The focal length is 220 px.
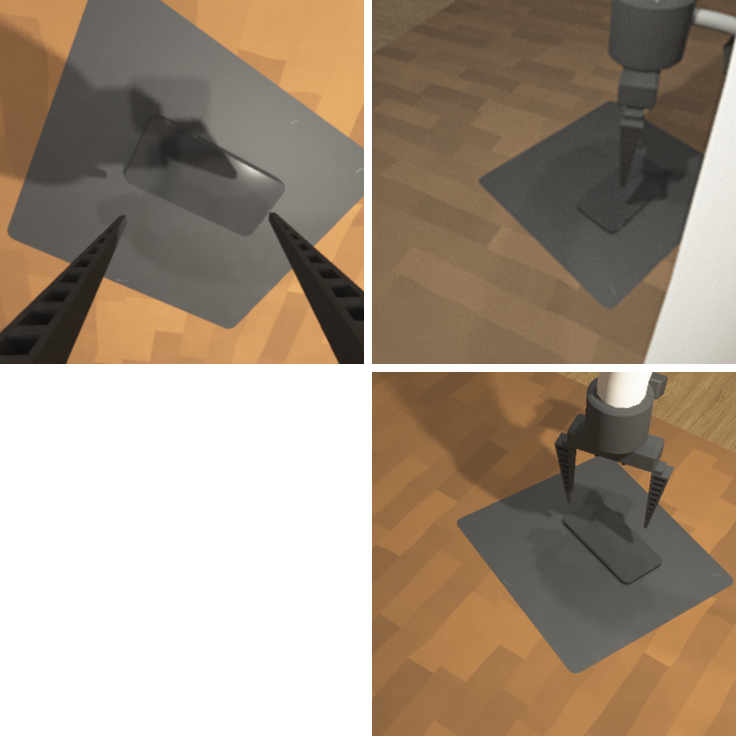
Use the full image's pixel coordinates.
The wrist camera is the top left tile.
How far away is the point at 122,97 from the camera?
0.187 meters

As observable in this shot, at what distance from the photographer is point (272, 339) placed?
295mm

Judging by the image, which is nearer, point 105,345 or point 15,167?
point 15,167

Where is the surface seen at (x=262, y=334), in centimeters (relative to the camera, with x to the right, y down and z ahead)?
(10.7, 20.3, 29.1)

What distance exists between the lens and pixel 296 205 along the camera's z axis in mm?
218

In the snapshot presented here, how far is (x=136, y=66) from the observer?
17.8 cm

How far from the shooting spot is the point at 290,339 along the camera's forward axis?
11.54 inches

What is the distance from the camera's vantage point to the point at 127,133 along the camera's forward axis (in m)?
0.198

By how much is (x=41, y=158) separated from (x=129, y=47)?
0.126 metres

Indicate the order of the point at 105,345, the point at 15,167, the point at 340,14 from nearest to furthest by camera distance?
1. the point at 340,14
2. the point at 15,167
3. the point at 105,345

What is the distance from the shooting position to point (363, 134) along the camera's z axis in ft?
0.622

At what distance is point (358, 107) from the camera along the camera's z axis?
182mm

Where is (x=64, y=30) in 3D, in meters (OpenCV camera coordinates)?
(-0.088, -0.115, 0.171)

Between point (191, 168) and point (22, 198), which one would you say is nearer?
point (191, 168)

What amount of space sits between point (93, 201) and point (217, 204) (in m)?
0.123

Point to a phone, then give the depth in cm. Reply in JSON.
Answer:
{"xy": [202, 178], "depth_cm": 20.2}

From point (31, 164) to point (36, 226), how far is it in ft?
0.224

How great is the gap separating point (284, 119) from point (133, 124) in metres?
0.132
